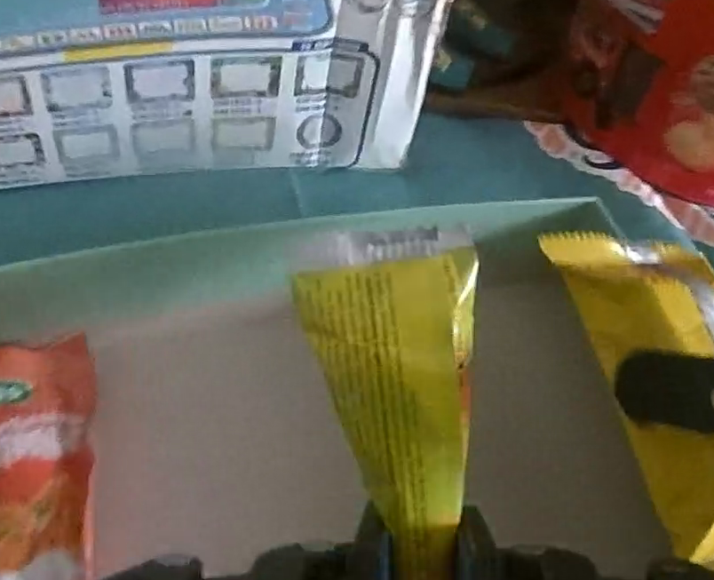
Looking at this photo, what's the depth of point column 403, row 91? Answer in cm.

Its depth is about 32.5 centimeters.

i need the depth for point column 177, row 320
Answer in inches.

Its depth is about 10.6 inches.

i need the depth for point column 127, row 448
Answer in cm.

23.9 centimeters or so.

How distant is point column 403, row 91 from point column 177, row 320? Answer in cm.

Roughly 15.9 centimeters.

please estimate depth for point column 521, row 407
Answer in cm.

27.4 centimeters, roughly.

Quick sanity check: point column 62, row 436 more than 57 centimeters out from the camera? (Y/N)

N

